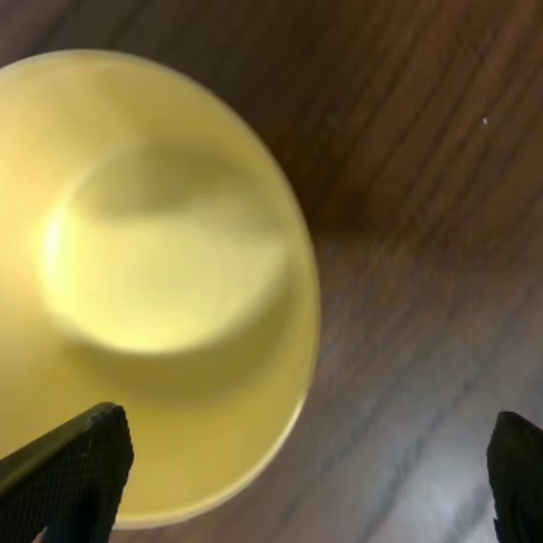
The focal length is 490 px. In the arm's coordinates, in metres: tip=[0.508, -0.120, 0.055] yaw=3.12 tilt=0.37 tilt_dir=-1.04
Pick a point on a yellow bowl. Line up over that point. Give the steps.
Yellow bowl: pixel (104, 272)
Spot straight below the gripper: (343, 357)
Gap right in the image ≈ -0.084 m
Gap up in the image ≈ 0.025 m
Image right, in the arm's axes = (cos(yaw), sin(yaw)) = (cos(3.12), sin(3.12)) = (-1.000, 0.022)
Image up, in the arm's axes = (-sin(yaw), cos(yaw)) = (-0.022, -1.000)
Move = gap right × image right + gap up × image up = -0.084 × (-1.000, 0.022) + 0.025 × (-0.022, -1.000) = (0.083, -0.027) m
Goal = tip + move = (0.508, -0.120) + (0.083, -0.027) = (0.591, -0.147) m
Distance to move = √(0.083² + (-0.027)²) = 0.087 m
Lined up to begin with (within 0.02 m)? 0.087 ≥ 0.02, so no
